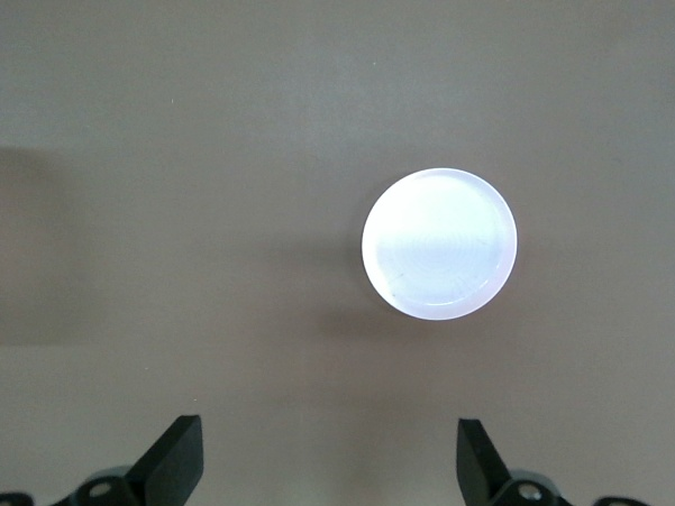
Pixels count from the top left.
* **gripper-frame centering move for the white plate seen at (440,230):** 4.3 inches to the right; 2.6 inches up
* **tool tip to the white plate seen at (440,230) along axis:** 14.5 inches
